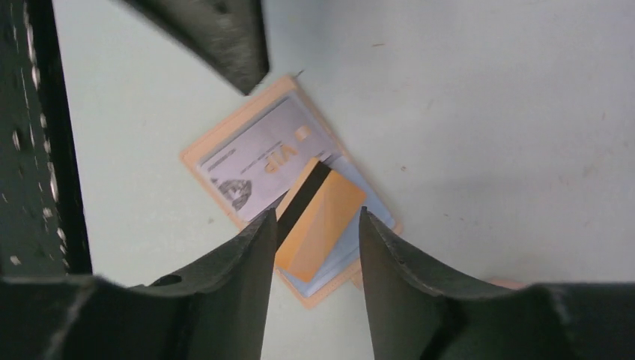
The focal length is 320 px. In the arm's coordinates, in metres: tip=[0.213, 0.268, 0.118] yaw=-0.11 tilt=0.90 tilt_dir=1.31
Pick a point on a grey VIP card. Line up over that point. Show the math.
Grey VIP card: at (254, 161)
Going straight down, the gripper lands at: (293, 201)
Error right in the image ≈ -0.028 m
Error up in the image ≈ 0.030 m
Image right, in the arm's axes = (cos(yaw), sin(yaw)) = (cos(-0.11), sin(-0.11)) = (0.994, -0.110)
Image up, in the arm's axes = (-sin(yaw), cos(yaw)) = (0.110, 0.994)
Move = error right × image right + error up × image up = -0.028 × (0.994, -0.110) + 0.030 × (0.110, 0.994) = (-0.025, 0.033) m
New position = tip + move = (0.213, 0.268) + (-0.025, 0.033) = (0.188, 0.301) m
Distance to move = √((-0.025)² + 0.033²) = 0.041 m
Lined up before moving (within 0.02 m)? 0.041 ≥ 0.02, so no
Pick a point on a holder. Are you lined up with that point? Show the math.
Holder: at (196, 155)
Going straight down, the gripper lands at: (293, 201)
Error right in the image ≈ -0.072 m
Error up in the image ≈ 0.034 m
Image right, in the arm's axes = (cos(yaw), sin(yaw)) = (cos(-0.11), sin(-0.11)) = (0.994, -0.110)
Image up, in the arm's axes = (-sin(yaw), cos(yaw)) = (0.110, 0.994)
Move = error right × image right + error up × image up = -0.072 × (0.994, -0.110) + 0.034 × (0.110, 0.994) = (-0.068, 0.042) m
New position = tip + move = (0.213, 0.268) + (-0.068, 0.042) = (0.145, 0.310) m
Distance to move = √((-0.068)² + 0.042²) = 0.080 m
Lined up (within 0.02 m)? 0.080 ≥ 0.02, so no
